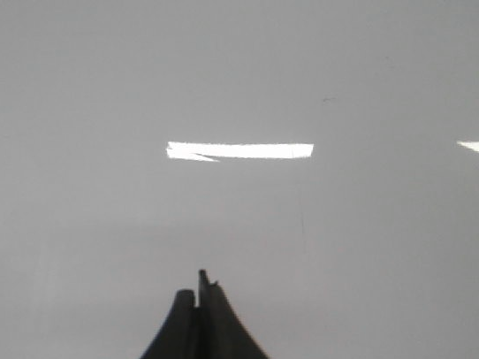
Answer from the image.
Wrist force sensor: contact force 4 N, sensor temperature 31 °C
Q: Is the point @ x=179, y=88 left or right of the robot hand?
A: Left.
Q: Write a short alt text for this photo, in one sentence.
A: A dark, pointed shape at the bottom stands out against a pale grey surface with bright white strips.
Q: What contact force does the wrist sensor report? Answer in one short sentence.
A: The wrist sensor reports a contact force of 4 N.
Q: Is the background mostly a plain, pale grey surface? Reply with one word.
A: Yes
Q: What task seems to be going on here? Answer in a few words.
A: No clear task can be seen.
